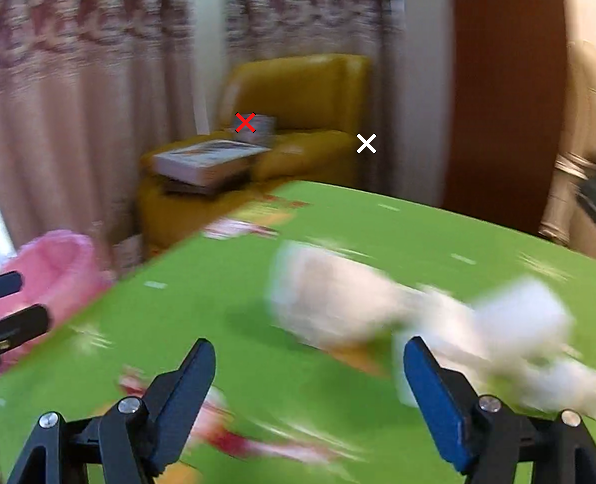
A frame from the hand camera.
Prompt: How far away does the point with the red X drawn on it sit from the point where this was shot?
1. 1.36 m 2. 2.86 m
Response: 1. 1.36 m

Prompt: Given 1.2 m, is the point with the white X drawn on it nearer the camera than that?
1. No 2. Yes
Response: 1. No

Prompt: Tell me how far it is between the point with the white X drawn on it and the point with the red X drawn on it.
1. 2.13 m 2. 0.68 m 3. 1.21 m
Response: 2. 0.68 m

